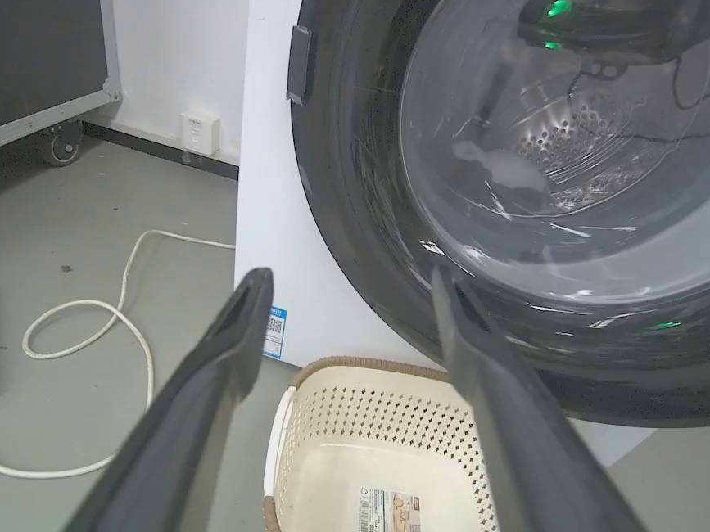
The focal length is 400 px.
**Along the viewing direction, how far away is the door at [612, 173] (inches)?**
15 inches

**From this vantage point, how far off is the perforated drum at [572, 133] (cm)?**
38 centimeters

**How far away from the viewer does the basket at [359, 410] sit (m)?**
0.55 meters

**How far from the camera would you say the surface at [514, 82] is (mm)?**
370 millimeters

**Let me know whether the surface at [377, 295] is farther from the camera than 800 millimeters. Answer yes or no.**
no

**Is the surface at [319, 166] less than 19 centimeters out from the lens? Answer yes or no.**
no

